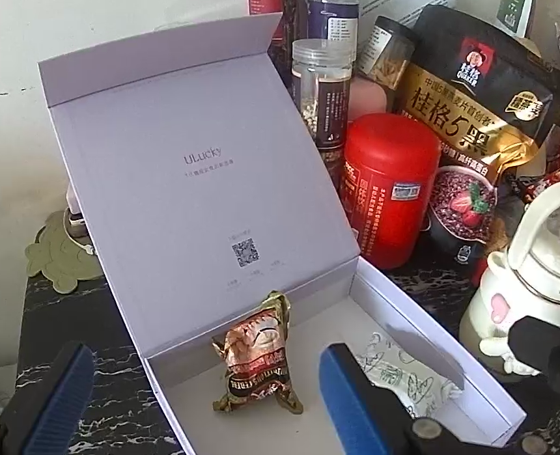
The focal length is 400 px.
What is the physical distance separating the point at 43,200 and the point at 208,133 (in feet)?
0.999

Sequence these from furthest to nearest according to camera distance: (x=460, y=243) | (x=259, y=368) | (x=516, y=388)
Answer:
(x=460, y=243), (x=516, y=388), (x=259, y=368)

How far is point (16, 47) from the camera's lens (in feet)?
1.178

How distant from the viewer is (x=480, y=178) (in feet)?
1.316

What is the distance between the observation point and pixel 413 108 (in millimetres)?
466

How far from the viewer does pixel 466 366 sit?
0.982 feet

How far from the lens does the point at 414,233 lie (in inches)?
16.75

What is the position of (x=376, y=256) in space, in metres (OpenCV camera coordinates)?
(0.107, 0.031, 0.433)

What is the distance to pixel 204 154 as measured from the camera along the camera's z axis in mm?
334

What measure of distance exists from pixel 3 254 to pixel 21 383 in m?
0.294

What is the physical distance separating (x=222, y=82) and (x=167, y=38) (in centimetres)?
7.4

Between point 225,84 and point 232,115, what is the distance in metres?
0.034

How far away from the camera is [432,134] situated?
38.7 cm

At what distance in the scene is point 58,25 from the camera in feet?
1.200

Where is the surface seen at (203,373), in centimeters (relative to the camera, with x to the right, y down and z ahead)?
(-6.5, 13.0, 33.3)

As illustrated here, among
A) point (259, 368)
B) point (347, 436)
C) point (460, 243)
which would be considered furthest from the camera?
point (460, 243)

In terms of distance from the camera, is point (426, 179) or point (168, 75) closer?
point (168, 75)

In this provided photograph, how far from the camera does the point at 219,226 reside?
1.069ft

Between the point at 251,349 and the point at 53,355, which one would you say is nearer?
the point at 251,349

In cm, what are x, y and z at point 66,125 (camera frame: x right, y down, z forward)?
(-17.3, -8.7, 29.0)

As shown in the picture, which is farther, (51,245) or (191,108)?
(51,245)

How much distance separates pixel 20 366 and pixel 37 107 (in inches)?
12.18

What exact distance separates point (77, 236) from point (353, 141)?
0.349 m
